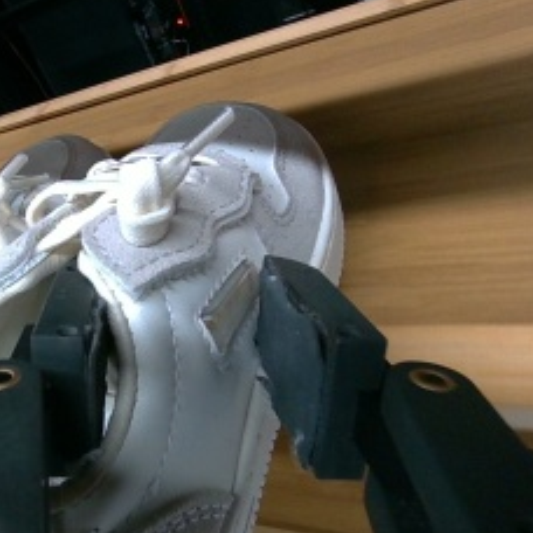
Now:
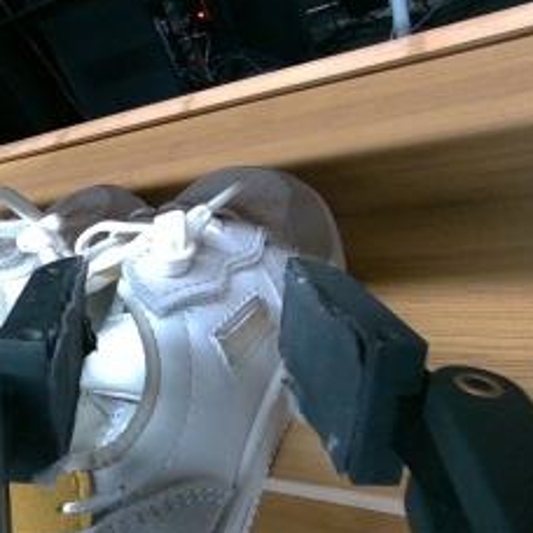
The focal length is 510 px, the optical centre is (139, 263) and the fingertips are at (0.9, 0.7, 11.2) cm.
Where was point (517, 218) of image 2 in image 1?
[505, 140]
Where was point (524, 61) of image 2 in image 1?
[504, 7]
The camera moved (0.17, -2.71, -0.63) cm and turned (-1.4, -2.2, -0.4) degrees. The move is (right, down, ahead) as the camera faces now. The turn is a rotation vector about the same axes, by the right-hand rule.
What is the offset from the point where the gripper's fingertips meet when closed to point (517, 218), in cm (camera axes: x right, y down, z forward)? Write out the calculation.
Match in image 1: (505, 140)
Lens distortion: small
Without the rotation = (505, 140) rotated by (1.4, 2.2, 0.4) degrees = (539, 126)
Shift in y = 126 - 218 = -92 px
Pixels from centre = 126 - 263 = -137 px
Depth = (focal length * move down - pixels from centre * move ahead) / shift = (510 * (-2.71) - (-137) * (-0.63)) / (-92) = (-1382.1 - 86.31) / (-92) = -1468.41 / (-92) = 16.0 cm
Right of the camera = (x - centre x) * depth / focal length = (517 - 139) * 16.0 / 510 = 11.9 cm
Down from the camera = (y - centre y) * depth / focal length = (218 - 263) * 16.0 / 510 = -1.4 cm
From the fingertips = (right, down, depth) - fingertips = (11.9, -1.4, 16.0) - (0.9, 0.7, 11.2) = (11.0, -2.1, 4.8) cm
Between the fingers? no
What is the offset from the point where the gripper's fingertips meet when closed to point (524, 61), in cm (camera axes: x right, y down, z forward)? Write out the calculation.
Match in image 1: (504, 7)
Lens distortion: small
Without the rotation = (504, 7) rotated by (1.4, 2.2, 0.4) degrees = (541, -14)
Shift in y = -14 - 61 = -75 px
Pixels from centre = -14 - 263 = -277 px
Depth = (focal length * move down - pixels from centre * move ahead) / shift = (510 * (-2.71) - (-277) * (-0.63)) / (-75) = (-1382.1 - 174.51) / (-75) = -1556.61 / (-75) = 20.8 cm
Right of the camera ≈ 15.9 cm
Down from the camera ≈ -8.3 cm
From the fingertips = (right, down, depth) - fingertips = (15.9, -8.3, 20.8) - (0.9, 0.7, 11.2) = (15.0, -9.0, 9.6) cm
Between the fingers? no
